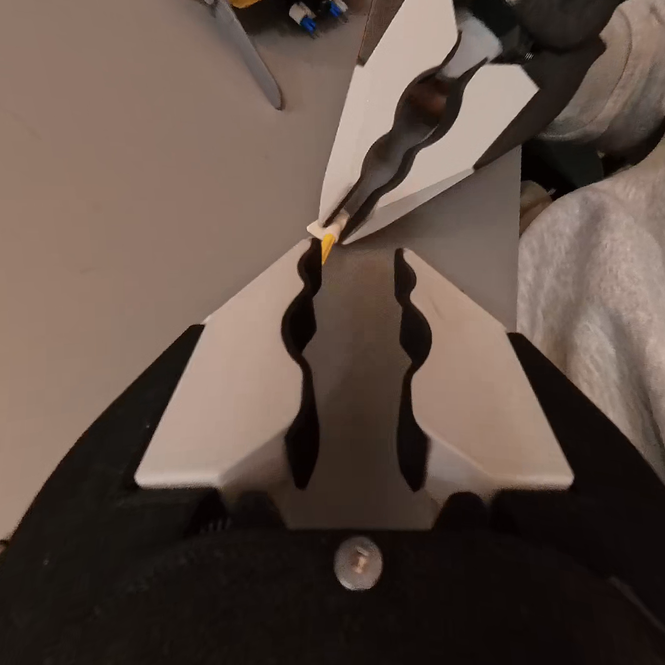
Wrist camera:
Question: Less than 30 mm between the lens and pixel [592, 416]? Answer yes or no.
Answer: no

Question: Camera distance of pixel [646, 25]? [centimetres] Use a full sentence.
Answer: The estimated depth of pixel [646, 25] from the camera is 24.0 cm.

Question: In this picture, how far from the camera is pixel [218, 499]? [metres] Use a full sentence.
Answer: The z-distance from the camera to pixel [218, 499] is 0.068 m.

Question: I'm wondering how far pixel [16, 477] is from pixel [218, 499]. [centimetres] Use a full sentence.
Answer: In the real scene, pixel [218, 499] and pixel [16, 477] are separated by 8.8 cm, point to point.

